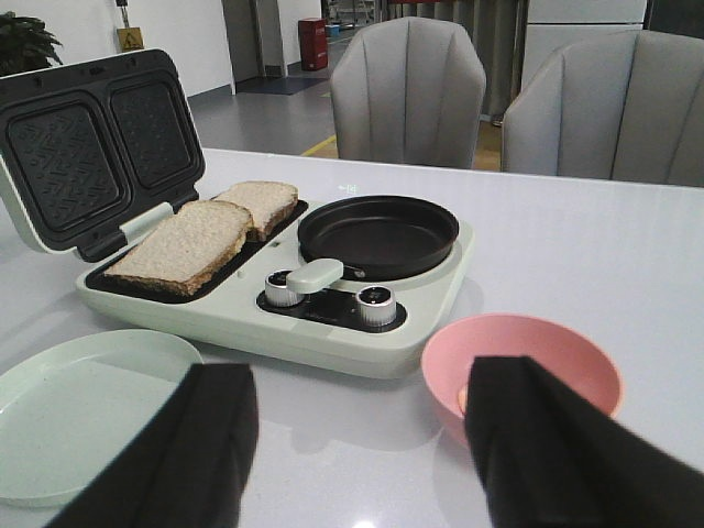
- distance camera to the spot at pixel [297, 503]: 35.9 cm.
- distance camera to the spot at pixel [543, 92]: 121.9 cm.
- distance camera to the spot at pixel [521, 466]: 7.8 cm.
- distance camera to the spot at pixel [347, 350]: 41.4 cm.
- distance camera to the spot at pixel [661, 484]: 6.4 cm.
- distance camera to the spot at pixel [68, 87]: 53.7 cm.
